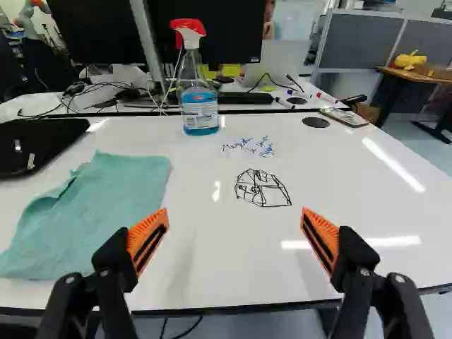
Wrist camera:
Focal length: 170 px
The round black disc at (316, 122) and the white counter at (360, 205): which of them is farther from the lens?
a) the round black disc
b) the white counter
a) the round black disc
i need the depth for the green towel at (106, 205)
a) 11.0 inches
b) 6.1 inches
a) 11.0 inches
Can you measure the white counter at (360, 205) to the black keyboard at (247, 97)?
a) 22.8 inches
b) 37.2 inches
a) 22.8 inches
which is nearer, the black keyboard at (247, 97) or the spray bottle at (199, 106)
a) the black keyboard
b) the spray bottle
b) the spray bottle
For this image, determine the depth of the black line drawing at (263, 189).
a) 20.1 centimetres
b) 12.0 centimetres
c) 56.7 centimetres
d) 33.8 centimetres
d) 33.8 centimetres
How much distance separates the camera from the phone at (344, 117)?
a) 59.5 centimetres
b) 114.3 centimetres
a) 59.5 centimetres
